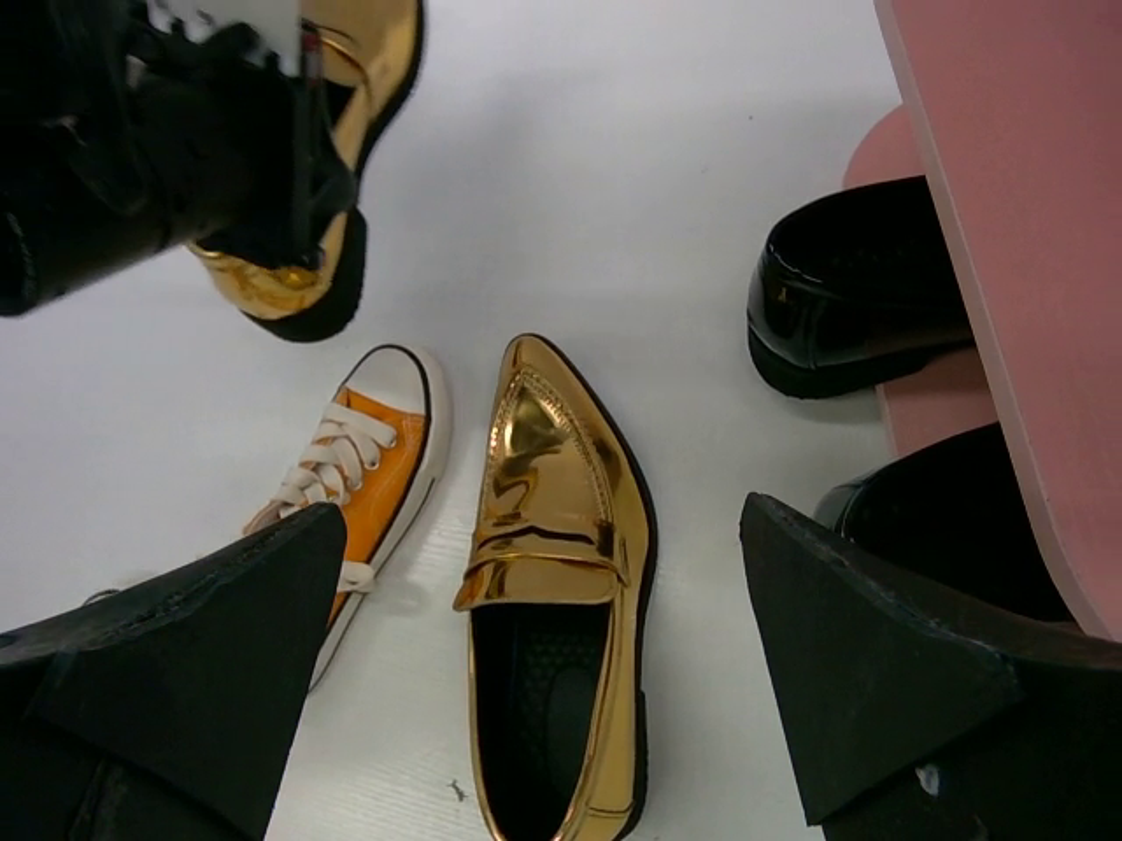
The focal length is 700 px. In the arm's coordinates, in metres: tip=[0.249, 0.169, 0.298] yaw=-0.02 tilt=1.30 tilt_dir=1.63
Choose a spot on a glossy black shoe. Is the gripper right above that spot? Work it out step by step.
Glossy black shoe: pixel (854, 302)
Going straight down, the gripper lands at: (686, 648)
Gap right in the image ≈ 0.101 m
Gap up in the image ≈ 0.136 m
Image right, in the arm's axes = (cos(yaw), sin(yaw)) = (cos(-0.02), sin(-0.02)) = (1.000, -0.020)
Image up, in the arm's axes = (-sin(yaw), cos(yaw)) = (0.020, 1.000)
Move = gap right × image right + gap up × image up = 0.101 × (1.000, -0.020) + 0.136 × (0.020, 1.000) = (0.104, 0.134) m
Goal = tip + move = (0.249, 0.169) + (0.104, 0.134) = (0.353, 0.303) m
Distance to move = √(0.104² + 0.134²) = 0.170 m
Lined up (within 0.02 m)? 0.170 ≥ 0.02, so no
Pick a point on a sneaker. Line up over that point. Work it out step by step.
Sneaker: pixel (376, 456)
Going straight down, the gripper lands at: (686, 648)
Gap right in the image ≈ -0.176 m
Gap up in the image ≈ 0.115 m
Image right, in the arm's axes = (cos(yaw), sin(yaw)) = (cos(-0.02), sin(-0.02)) = (1.000, -0.020)
Image up, in the arm's axes = (-sin(yaw), cos(yaw)) = (0.020, 1.000)
Move = gap right × image right + gap up × image up = -0.176 × (1.000, -0.020) + 0.115 × (0.020, 1.000) = (-0.174, 0.119) m
Goal = tip + move = (0.249, 0.169) + (-0.174, 0.119) = (0.075, 0.288) m
Distance to move = √((-0.174)² + 0.119²) = 0.211 m
Already lined up (within 0.02 m)? 0.211 ≥ 0.02, so no
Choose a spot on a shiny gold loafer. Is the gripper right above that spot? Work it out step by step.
Shiny gold loafer: pixel (558, 577)
Going straight down, the gripper lands at: (686, 648)
Gap right in the image ≈ -0.051 m
Gap up in the image ≈ 0.027 m
Image right, in the arm's axes = (cos(yaw), sin(yaw)) = (cos(-0.02), sin(-0.02)) = (1.000, -0.020)
Image up, in the arm's axes = (-sin(yaw), cos(yaw)) = (0.020, 1.000)
Move = gap right × image right + gap up × image up = -0.051 × (1.000, -0.020) + 0.027 × (0.020, 1.000) = (-0.050, 0.028) m
Goal = tip + move = (0.249, 0.169) + (-0.050, 0.028) = (0.199, 0.197) m
Distance to move = √((-0.050)² + 0.028²) = 0.057 m
Lined up (within 0.02 m)? 0.057 ≥ 0.02, so no
